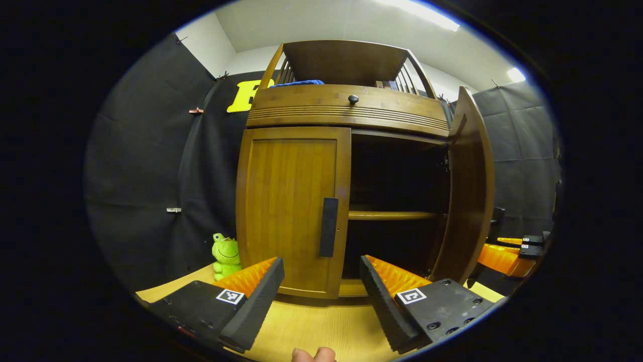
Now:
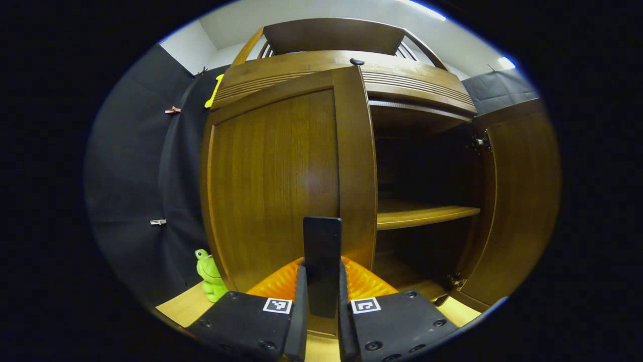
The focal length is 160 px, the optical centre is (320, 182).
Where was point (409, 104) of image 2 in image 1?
[390, 133]
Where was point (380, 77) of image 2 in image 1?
[370, 111]
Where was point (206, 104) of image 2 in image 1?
[228, 109]
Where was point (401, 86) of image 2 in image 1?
[385, 119]
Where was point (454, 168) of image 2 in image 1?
[429, 181]
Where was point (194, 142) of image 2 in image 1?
[216, 142]
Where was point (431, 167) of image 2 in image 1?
[414, 180]
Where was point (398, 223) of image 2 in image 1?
[369, 216]
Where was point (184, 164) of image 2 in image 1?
[205, 160]
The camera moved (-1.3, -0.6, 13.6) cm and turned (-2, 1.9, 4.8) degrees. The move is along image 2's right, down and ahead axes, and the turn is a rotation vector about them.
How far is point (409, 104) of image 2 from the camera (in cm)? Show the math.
Same point in image 1: (390, 133)
Lens distortion: too large to triangulate
Depth ≈ 24.0 cm
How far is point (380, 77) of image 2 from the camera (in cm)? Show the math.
Same point in image 1: (370, 111)
Lens distortion: too large to triangulate
Depth ≈ 22.5 cm
